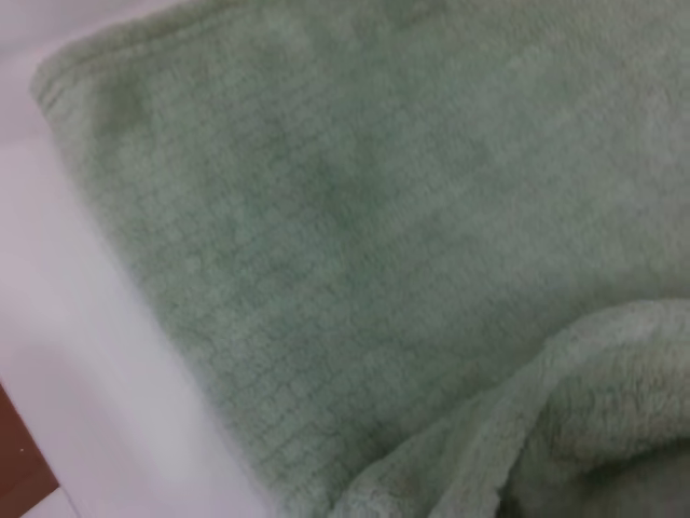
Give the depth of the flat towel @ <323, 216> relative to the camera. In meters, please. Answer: 0.291 meters
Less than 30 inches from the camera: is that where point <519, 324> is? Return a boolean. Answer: true
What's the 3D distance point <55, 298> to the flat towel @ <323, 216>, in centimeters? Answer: 11.8 centimeters
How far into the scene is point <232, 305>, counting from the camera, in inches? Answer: 10.8 inches
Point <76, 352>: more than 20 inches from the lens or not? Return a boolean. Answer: false
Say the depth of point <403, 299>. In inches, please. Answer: 11.0 inches
